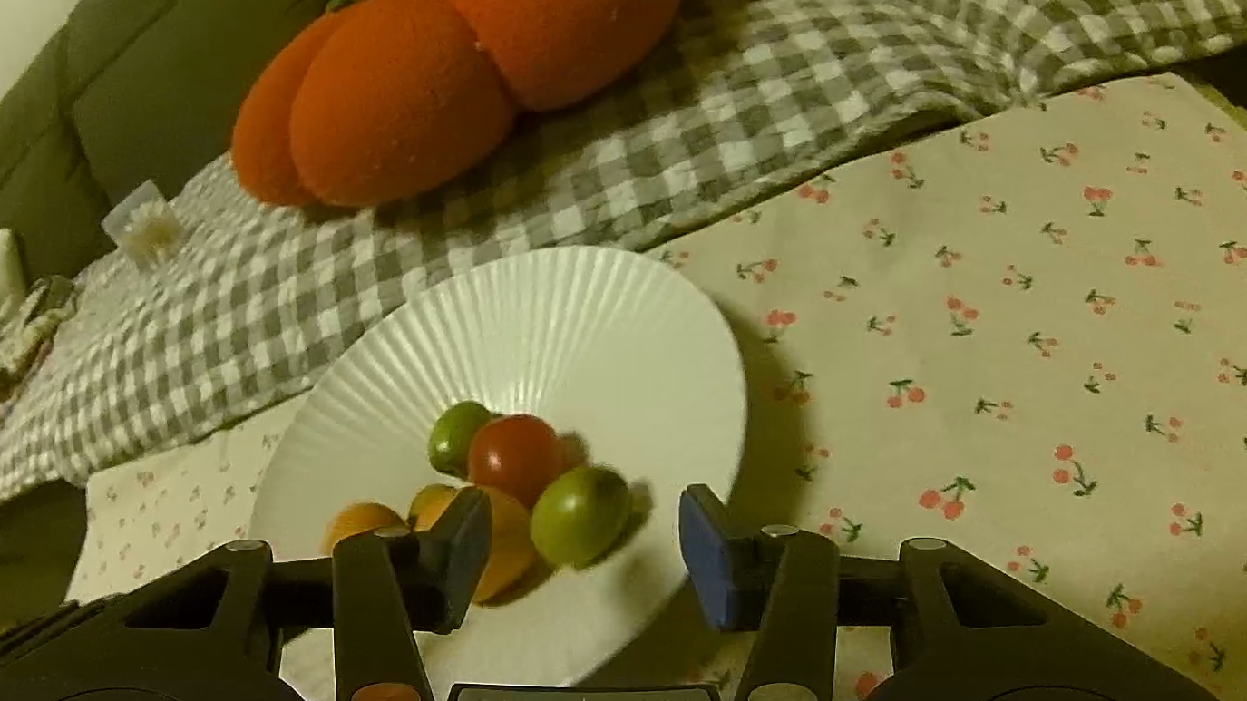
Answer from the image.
A gripper closing on the green fruit at pixel (582,512) needs an opening of about 37 millimetres.
Of the orange fruit at pixel (511,550) and the white ribbed plate, the shallower in depth is the orange fruit.
distance from the green fruit at pixel (582,512) to the orange fruit at pixel (511,550) is roughly 28 millimetres
The camera is separated from the cherry-print cloth by 207 millimetres.
